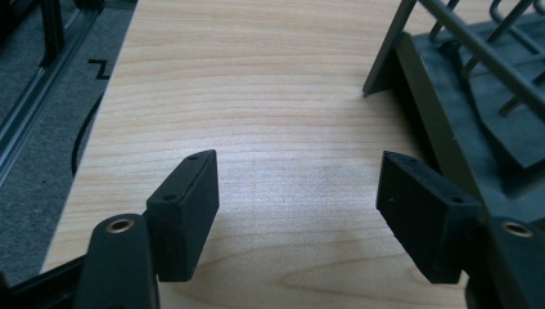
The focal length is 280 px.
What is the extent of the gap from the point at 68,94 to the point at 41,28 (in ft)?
1.192

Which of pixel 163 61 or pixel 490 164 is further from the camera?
pixel 163 61

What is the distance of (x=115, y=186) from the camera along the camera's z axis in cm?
12.2

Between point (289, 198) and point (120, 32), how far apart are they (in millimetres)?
1242

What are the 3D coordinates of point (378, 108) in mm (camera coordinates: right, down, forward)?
(59, -26, 156)

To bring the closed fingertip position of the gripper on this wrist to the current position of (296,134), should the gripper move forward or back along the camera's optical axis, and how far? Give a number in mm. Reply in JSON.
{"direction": "forward", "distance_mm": 29}

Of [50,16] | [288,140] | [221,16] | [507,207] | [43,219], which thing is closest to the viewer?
[507,207]

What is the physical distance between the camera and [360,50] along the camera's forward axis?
0.179 metres

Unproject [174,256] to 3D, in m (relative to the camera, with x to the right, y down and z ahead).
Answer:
(-0.025, 0.026, 0.071)

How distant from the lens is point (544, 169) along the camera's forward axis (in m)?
0.092

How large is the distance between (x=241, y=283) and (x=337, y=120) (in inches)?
3.66

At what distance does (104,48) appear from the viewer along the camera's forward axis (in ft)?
3.405

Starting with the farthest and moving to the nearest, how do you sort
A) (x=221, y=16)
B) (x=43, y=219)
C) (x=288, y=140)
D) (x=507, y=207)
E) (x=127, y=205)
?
(x=43, y=219)
(x=221, y=16)
(x=288, y=140)
(x=127, y=205)
(x=507, y=207)

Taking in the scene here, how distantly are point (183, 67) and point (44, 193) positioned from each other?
31.98 inches

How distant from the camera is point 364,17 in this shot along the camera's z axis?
198mm

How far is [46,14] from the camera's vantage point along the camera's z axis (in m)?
0.929

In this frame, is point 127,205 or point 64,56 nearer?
point 127,205

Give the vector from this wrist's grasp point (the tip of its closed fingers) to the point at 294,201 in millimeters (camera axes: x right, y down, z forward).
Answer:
(0, 13, 12)

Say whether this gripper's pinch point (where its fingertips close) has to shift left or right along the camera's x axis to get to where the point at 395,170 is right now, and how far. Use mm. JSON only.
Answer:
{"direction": "right", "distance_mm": 29}

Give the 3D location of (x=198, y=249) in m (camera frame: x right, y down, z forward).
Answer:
(-0.021, 0.027, 0.079)

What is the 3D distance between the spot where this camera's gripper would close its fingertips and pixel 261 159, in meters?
0.026

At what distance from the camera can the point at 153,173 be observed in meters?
0.127

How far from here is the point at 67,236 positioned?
0.363ft

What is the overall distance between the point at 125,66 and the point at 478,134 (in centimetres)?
17.7

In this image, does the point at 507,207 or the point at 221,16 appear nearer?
the point at 507,207

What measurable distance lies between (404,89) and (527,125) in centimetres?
6.5

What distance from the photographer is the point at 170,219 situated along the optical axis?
0.222ft
